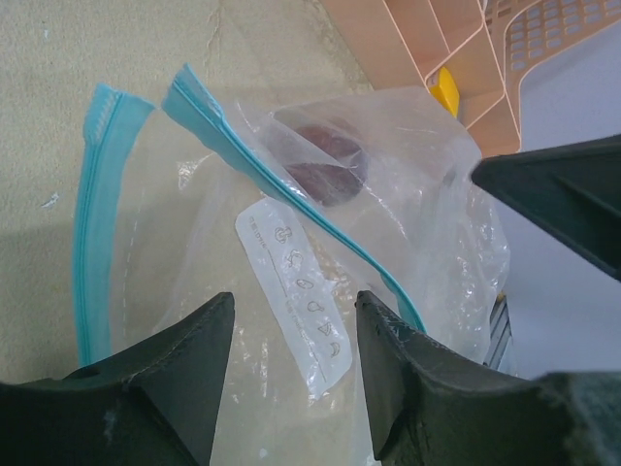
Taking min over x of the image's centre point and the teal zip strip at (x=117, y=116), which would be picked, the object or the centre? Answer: the object
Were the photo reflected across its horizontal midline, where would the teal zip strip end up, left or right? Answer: left
